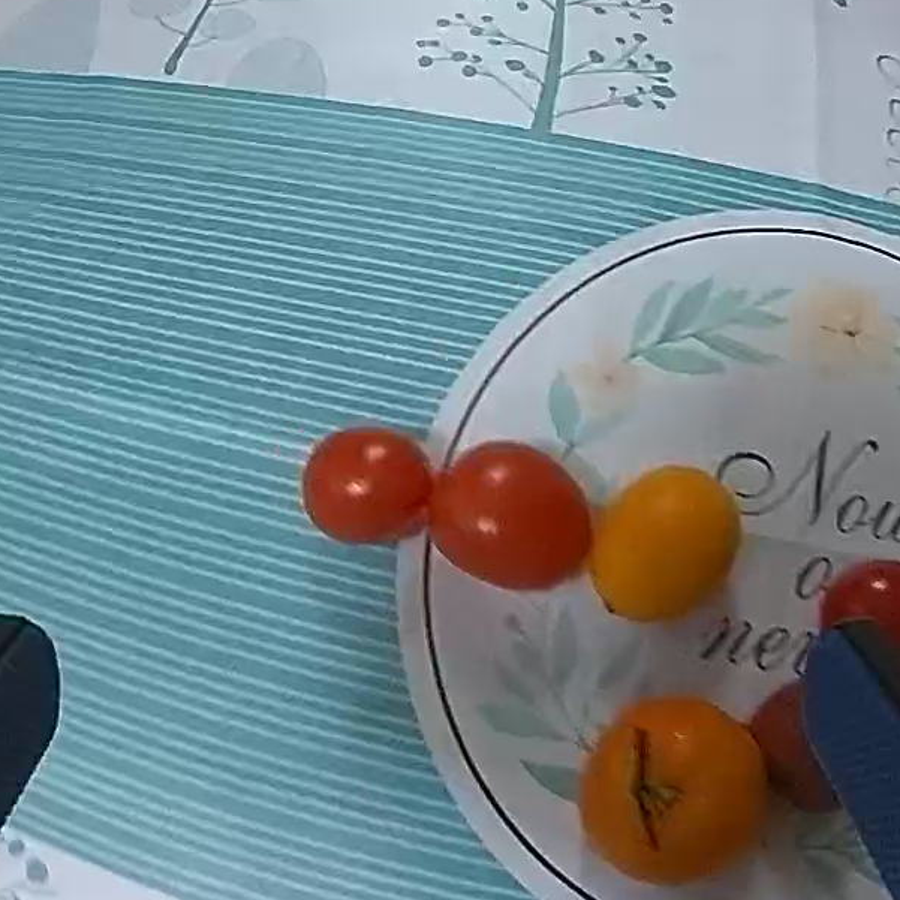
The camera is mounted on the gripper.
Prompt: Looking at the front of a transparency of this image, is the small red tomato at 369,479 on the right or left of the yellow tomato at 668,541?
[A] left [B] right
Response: [A] left

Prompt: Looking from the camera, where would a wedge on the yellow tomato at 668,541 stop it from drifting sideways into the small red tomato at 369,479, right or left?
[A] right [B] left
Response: [B] left

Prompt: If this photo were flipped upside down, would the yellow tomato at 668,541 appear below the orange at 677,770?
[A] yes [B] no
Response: [A] yes

